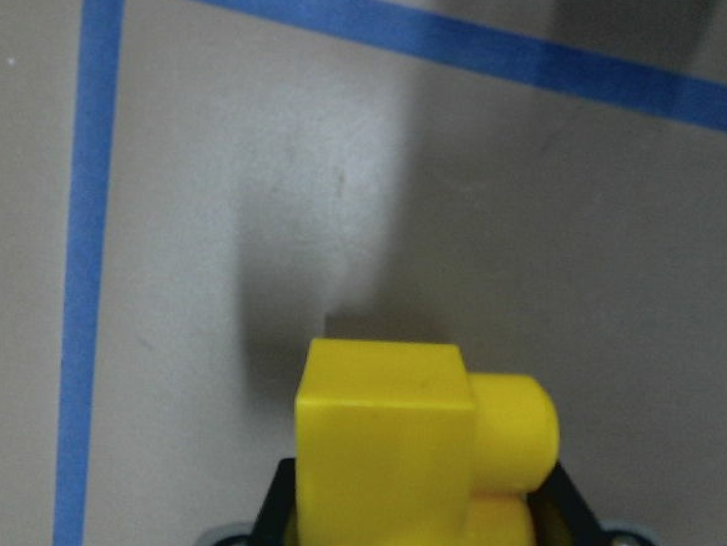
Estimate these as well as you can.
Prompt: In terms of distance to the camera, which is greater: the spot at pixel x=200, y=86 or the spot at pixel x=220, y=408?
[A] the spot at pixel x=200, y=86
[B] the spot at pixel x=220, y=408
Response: B

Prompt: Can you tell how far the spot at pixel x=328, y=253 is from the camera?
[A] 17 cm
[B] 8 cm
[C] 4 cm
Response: A

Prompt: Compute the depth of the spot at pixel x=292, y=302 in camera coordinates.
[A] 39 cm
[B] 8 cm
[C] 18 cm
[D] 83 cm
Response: C

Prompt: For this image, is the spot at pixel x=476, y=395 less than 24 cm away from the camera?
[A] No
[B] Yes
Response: B

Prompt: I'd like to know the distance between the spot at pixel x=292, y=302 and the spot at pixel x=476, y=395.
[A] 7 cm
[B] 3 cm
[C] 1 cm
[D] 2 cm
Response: A

